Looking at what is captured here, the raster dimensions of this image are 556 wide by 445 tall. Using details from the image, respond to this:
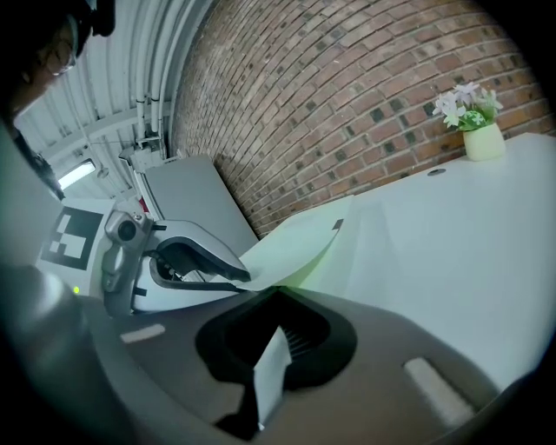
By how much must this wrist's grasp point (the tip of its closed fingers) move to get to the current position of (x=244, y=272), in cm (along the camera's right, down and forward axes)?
(-2.2, -0.7, 0.7)

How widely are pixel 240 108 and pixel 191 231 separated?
2.732 ft

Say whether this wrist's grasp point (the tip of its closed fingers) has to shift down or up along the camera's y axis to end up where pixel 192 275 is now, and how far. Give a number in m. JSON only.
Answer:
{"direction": "down", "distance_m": 0.270}

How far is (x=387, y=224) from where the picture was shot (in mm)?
214

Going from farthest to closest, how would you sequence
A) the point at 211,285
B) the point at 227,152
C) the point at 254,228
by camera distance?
the point at 254,228 > the point at 227,152 > the point at 211,285

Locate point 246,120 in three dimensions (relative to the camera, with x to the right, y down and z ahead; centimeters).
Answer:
(-17.2, -57.8, 62.6)

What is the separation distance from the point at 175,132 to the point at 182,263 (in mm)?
2088

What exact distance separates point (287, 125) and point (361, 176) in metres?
0.395

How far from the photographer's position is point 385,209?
260 millimetres

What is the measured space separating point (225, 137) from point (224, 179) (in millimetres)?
352

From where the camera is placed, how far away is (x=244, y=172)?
851mm

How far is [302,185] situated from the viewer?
63.2cm

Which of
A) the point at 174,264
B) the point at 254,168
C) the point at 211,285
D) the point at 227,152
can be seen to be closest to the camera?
the point at 211,285

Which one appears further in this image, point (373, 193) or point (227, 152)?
point (227, 152)

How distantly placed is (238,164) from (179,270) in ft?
2.847

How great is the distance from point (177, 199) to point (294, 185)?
2.391 feet

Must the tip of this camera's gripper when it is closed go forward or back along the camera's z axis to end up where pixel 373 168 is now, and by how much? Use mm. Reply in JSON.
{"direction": "forward", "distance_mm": 292}

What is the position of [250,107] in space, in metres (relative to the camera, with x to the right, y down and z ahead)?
(-0.139, -0.616, 0.565)

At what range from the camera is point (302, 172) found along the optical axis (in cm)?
59.7

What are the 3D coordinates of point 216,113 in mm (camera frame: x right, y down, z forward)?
(-423, -770, 724)

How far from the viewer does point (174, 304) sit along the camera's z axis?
0.080 metres

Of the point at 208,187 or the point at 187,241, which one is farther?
the point at 208,187

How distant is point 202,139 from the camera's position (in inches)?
38.13

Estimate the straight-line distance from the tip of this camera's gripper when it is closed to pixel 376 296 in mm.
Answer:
128

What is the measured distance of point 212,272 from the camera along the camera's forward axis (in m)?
0.135

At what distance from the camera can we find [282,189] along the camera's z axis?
0.725 m

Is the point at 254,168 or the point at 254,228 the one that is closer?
the point at 254,168
